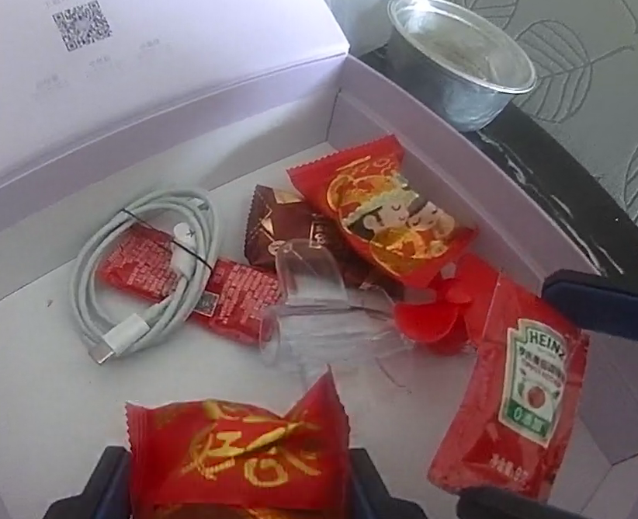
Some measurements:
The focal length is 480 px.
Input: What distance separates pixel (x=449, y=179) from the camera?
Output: about 18 cm
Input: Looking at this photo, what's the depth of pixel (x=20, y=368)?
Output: about 14 cm
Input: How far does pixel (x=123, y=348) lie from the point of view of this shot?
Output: about 15 cm
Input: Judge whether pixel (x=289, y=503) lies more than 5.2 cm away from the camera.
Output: yes
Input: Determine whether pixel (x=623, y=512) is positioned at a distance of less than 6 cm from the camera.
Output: no
